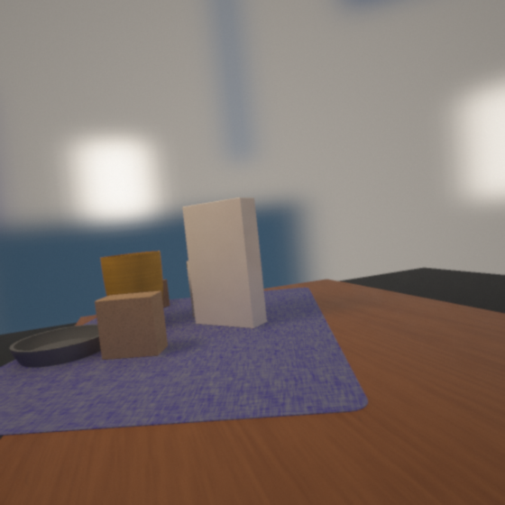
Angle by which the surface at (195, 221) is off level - 90°
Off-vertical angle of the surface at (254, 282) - 0°
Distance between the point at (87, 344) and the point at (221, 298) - 20 centimetres
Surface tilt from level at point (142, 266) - 89°
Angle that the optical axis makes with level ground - 4°
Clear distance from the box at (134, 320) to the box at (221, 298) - 10 centimetres
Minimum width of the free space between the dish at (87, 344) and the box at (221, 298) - 13 centimetres
